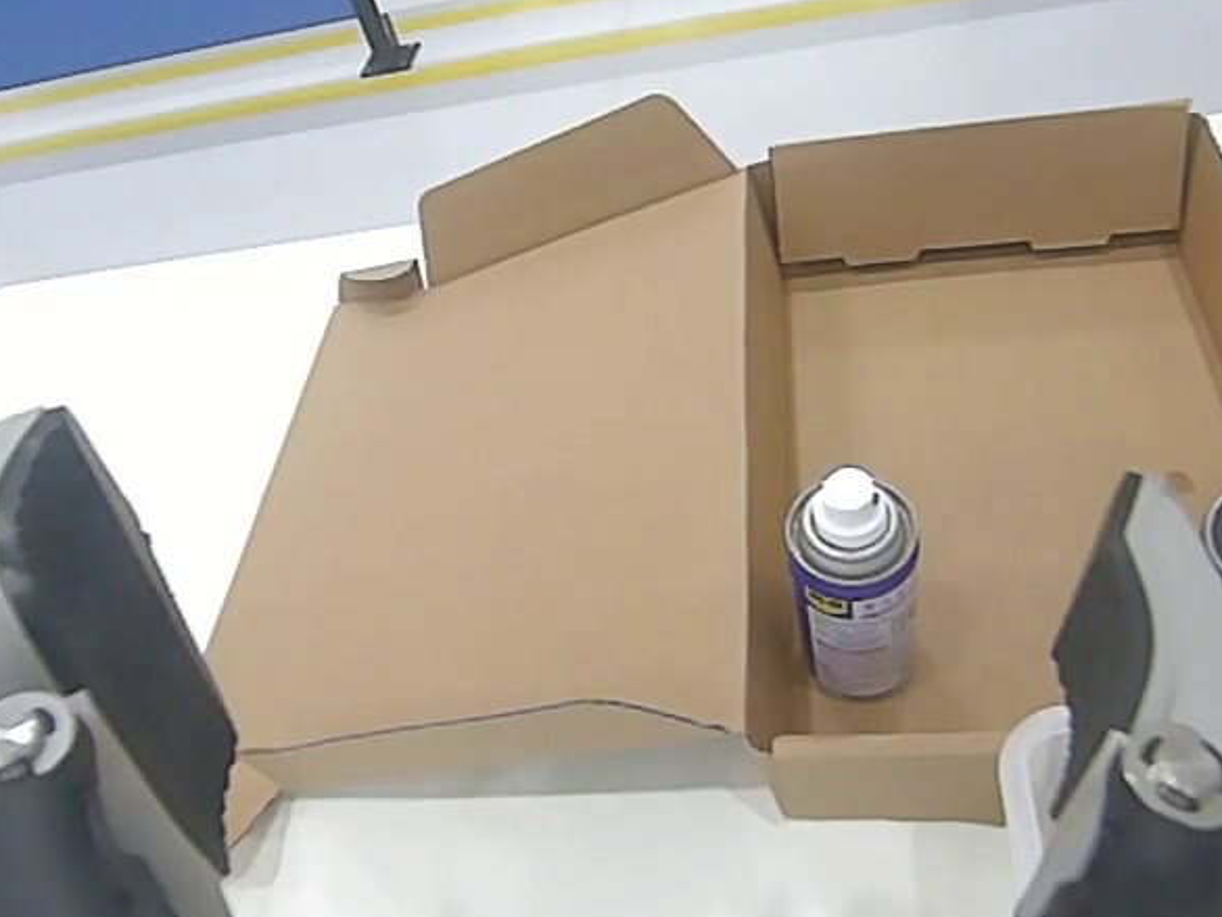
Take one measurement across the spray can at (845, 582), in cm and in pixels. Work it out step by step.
Real size: about 3.9 cm
Opposite edges: (792, 582), (913, 582)
Apparent size = 913 - 792 = 121 px
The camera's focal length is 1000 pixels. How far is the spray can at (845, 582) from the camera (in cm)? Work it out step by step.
Depth = focal length * real size / apparent size = 1000 * 3.9 / 121 = 32.2 cm
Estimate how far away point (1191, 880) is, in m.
0.07
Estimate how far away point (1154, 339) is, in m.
0.47
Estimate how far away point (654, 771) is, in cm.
39.3
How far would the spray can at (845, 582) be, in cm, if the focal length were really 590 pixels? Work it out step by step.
Depth = focal length * real size / apparent size = 590 * 3.9 / 121 = 19.0 cm
